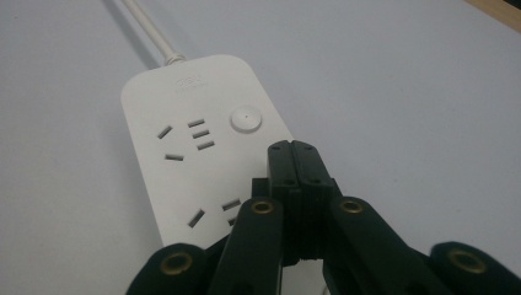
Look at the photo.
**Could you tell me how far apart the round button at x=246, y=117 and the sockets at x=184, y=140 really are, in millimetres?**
30 millimetres.

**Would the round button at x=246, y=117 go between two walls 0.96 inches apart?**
Yes.

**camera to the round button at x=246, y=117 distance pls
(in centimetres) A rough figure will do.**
13 centimetres.

